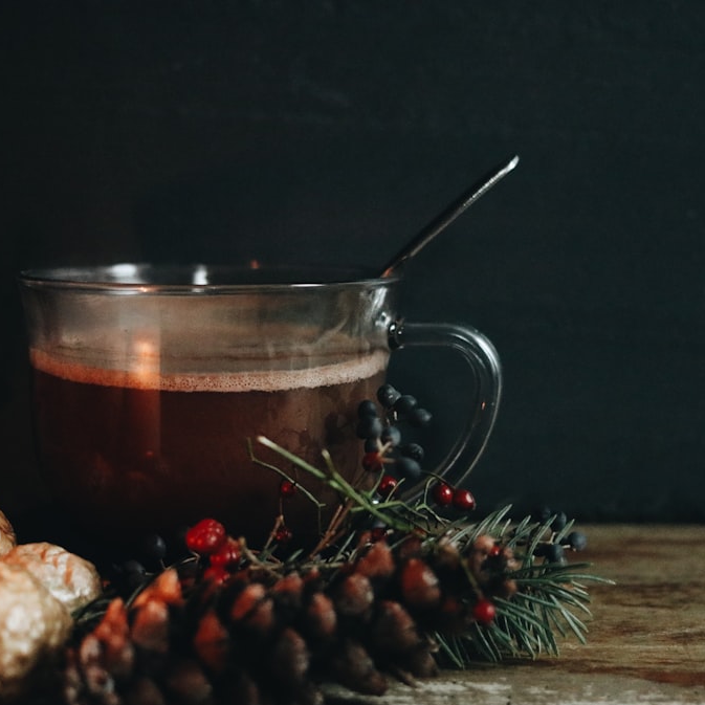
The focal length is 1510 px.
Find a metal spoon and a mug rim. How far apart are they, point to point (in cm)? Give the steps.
Metal spoon: at (447, 217), depth ≈ 39.8 cm
Mug rim: at (200, 277), depth ≈ 43.0 cm
Offset across the image ≈ 7.0 cm
Depth offset = 43.0 − 39.8 = 3.2 cm
Distance = √(offset across the image² + depth offset²) = √(7.0² + 3.2²) = 7.7 cm
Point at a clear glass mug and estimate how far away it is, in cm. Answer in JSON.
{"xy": [216, 390], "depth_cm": 35.3}
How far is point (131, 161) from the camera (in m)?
0.44
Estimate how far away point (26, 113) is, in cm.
43.5
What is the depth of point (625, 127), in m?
0.45
